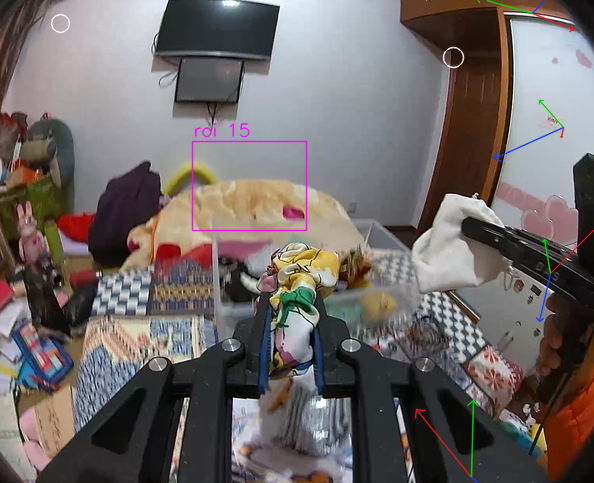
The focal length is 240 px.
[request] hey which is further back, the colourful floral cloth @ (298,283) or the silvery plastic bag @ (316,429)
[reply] the silvery plastic bag
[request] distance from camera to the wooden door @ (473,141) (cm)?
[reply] 157.1 centimeters
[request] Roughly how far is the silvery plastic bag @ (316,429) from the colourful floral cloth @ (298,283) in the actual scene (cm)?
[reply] 14.8 centimeters
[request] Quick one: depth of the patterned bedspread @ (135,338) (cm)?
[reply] 20.6 centimeters
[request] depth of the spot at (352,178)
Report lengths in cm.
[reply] 190.2 centimeters
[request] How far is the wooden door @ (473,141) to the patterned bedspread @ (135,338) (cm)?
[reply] 241.2 centimeters
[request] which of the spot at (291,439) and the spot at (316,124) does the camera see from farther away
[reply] the spot at (316,124)
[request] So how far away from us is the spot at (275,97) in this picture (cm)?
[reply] 138.9 centimeters
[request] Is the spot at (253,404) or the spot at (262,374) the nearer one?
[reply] the spot at (262,374)
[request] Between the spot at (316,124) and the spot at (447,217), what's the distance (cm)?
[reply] 160.7 centimeters
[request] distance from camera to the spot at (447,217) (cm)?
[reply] 19.0 centimeters
